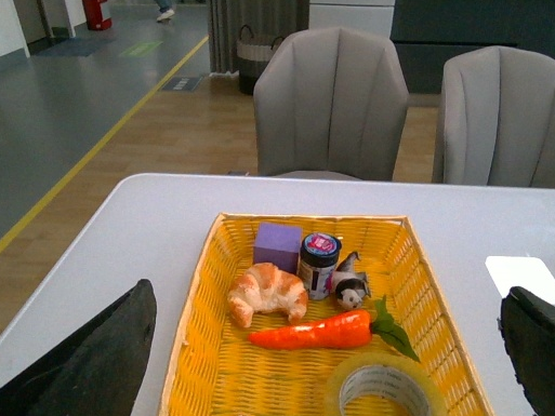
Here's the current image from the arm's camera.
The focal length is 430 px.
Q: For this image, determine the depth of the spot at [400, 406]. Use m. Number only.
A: 0.429
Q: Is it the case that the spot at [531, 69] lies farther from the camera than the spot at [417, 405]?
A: Yes
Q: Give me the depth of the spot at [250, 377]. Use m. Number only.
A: 0.455
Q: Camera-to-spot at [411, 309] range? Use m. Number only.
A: 0.518
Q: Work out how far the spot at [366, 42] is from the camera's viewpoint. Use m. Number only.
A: 1.152
